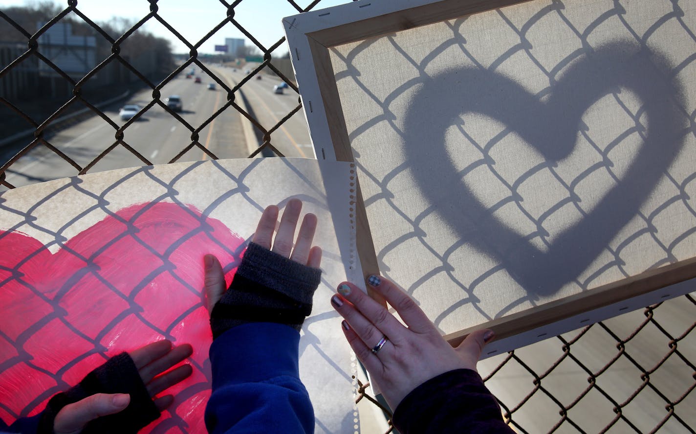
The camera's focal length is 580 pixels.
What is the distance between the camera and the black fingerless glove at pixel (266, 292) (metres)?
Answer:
about 0.563 metres
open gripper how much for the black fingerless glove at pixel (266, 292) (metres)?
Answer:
about 0.081 metres
